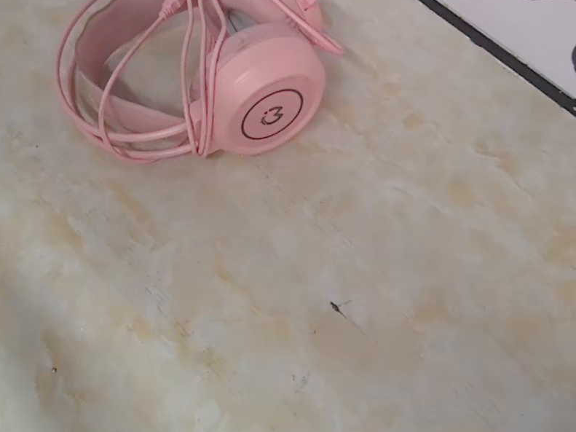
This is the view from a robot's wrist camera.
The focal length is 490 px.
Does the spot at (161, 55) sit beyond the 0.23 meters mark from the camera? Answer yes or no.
Yes.
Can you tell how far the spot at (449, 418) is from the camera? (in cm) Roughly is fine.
~36 centimeters.
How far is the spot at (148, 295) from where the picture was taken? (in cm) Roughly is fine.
~35 centimeters.
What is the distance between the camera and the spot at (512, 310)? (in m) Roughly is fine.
~0.41 meters.
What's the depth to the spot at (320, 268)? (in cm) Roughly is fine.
~39 centimeters.
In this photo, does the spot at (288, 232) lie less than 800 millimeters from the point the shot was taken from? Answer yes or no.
Yes.
